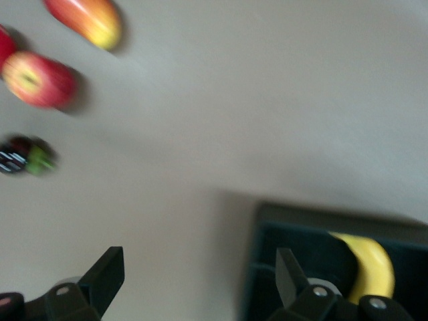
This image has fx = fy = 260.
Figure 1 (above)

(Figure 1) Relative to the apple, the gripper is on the right.
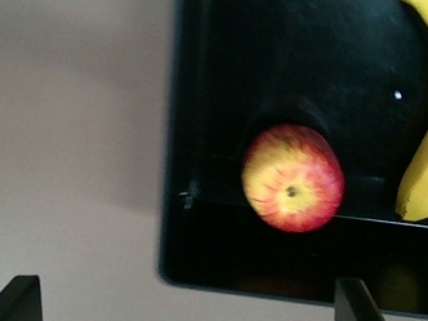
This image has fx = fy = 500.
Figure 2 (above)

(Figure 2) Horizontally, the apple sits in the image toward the right.
